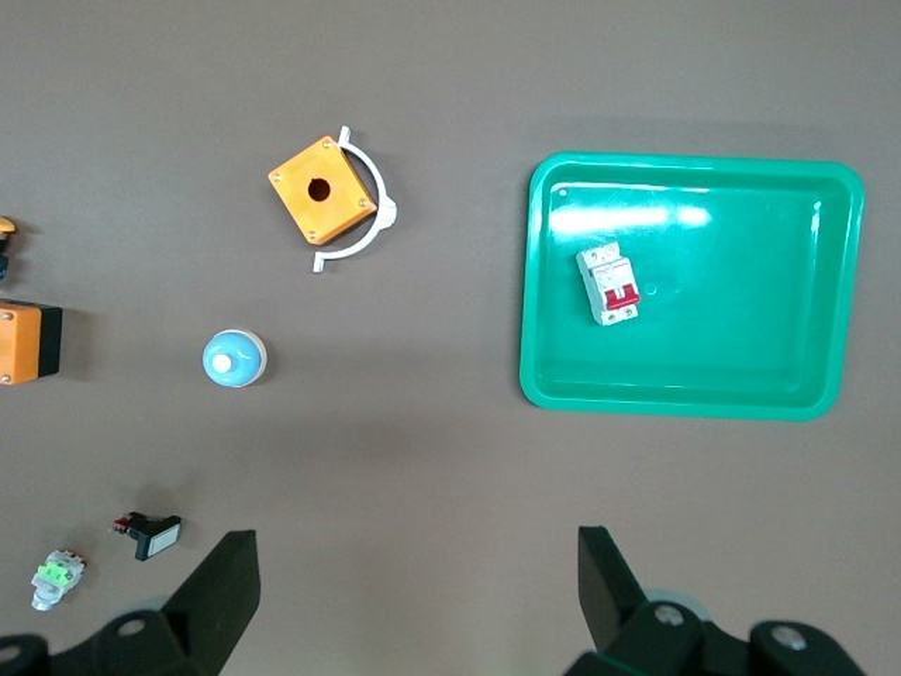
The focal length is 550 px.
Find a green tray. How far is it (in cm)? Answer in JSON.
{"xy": [739, 247], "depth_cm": 57.0}
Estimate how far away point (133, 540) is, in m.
0.638
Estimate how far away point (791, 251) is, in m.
0.569
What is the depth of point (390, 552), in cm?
62.9
